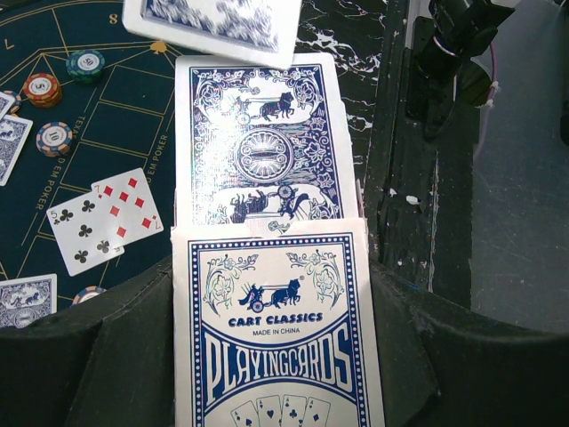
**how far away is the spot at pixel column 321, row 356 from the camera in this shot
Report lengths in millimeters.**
108 mm or so.

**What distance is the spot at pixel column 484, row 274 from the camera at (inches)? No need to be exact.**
The depth is 18 in.

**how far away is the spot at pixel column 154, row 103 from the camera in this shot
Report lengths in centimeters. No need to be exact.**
It's about 47 cm away.

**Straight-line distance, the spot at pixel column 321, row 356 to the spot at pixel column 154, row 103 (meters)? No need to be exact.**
Roughly 0.45 m in a straight line.

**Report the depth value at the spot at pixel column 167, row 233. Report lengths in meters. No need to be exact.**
Somewhere near 0.41 m.

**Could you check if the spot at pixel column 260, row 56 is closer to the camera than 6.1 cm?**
no

